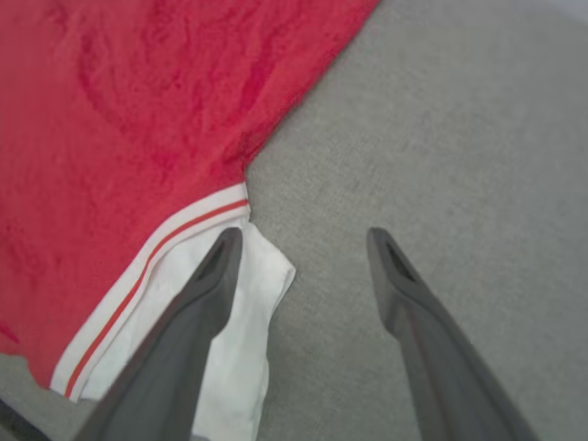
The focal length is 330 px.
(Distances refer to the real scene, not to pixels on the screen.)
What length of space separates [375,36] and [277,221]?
16.9 cm

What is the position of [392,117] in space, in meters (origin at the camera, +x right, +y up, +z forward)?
(0.069, 0.073, 0.225)

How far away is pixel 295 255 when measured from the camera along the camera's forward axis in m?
0.195

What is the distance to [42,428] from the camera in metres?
0.193

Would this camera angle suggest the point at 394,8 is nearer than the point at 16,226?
No

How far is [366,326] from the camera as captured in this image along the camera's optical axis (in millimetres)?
188

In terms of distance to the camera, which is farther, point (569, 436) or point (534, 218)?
point (534, 218)

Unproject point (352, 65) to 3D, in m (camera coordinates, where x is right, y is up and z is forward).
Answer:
(0.043, 0.115, 0.235)

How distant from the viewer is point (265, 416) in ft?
0.573

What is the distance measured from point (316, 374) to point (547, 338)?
14.5 centimetres

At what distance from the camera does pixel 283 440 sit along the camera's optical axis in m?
0.172

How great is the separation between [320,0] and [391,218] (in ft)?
0.603

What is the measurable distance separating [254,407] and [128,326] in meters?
0.084

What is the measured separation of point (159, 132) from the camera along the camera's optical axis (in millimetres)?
209

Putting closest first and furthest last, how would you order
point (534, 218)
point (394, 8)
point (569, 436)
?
point (569, 436)
point (534, 218)
point (394, 8)

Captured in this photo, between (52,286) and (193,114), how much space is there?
13.5cm

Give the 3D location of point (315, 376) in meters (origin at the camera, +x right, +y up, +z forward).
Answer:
(0.012, -0.087, 0.180)

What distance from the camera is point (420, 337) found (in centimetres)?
7.1

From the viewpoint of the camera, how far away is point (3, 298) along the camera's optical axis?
0.630ft

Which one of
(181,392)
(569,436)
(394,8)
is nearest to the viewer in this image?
(181,392)

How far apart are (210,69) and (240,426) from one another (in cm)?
22.4

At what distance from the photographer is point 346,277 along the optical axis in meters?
0.194

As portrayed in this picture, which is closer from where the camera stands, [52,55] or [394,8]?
[52,55]
